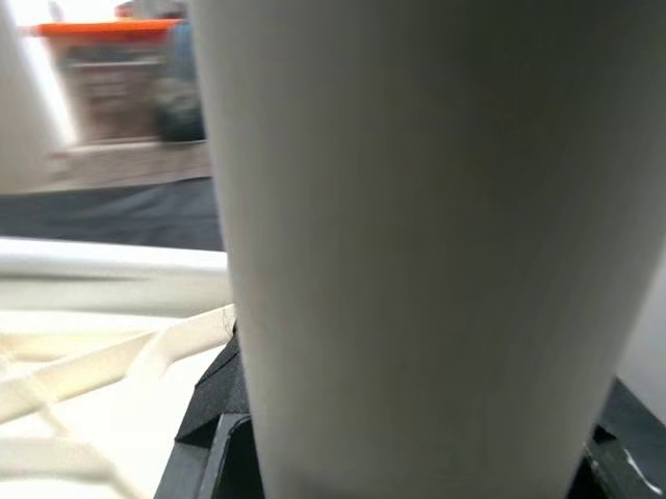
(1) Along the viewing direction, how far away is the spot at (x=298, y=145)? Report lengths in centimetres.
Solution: 4.4
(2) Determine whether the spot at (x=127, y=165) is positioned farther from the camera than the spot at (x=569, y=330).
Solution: Yep.
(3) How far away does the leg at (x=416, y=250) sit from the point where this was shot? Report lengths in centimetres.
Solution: 4.5
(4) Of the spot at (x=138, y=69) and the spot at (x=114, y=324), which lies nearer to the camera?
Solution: spot at (x=114, y=324)
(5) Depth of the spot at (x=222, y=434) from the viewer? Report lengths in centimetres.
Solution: 6.4
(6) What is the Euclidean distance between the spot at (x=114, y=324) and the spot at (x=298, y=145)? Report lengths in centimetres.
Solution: 35.4
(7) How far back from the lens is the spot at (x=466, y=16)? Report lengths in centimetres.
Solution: 3.7
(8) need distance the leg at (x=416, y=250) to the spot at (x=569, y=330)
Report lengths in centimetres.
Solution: 2.2
